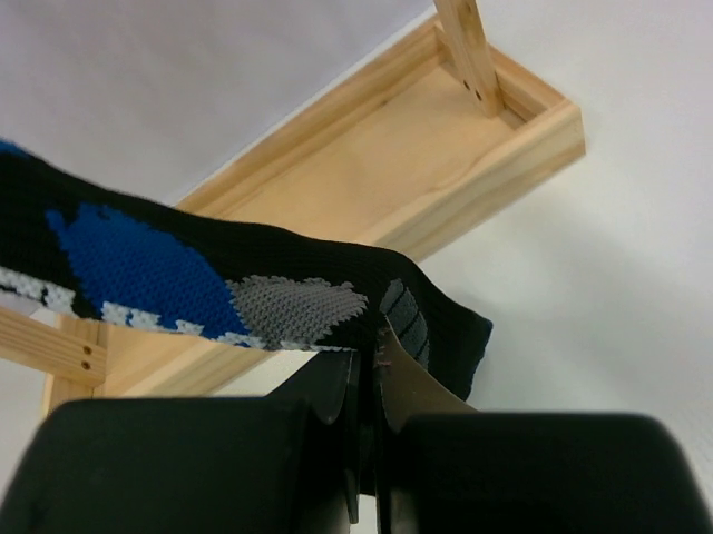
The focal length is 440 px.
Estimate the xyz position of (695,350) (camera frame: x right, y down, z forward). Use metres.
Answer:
(0.192, 0.048, 0.247)

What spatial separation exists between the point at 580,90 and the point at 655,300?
0.699ft

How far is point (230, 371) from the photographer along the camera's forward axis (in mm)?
394

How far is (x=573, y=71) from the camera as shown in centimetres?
40.1

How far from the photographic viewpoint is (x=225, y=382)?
402 mm

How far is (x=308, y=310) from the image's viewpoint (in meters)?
0.105

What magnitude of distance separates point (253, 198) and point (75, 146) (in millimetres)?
258

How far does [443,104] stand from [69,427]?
474 mm

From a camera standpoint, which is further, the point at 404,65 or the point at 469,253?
the point at 404,65

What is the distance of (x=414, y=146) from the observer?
445mm

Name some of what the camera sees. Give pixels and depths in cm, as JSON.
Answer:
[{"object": "rack", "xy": [446, 144], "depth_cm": 42.4}, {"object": "black sock", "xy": [167, 267], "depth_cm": 9.1}]

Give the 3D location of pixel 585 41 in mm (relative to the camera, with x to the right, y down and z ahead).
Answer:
(215, -218, 414)

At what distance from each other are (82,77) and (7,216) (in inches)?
22.05

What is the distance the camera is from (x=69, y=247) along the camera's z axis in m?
0.084

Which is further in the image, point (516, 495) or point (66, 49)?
point (66, 49)

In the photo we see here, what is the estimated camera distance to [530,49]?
44.4cm

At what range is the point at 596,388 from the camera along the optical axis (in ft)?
0.858
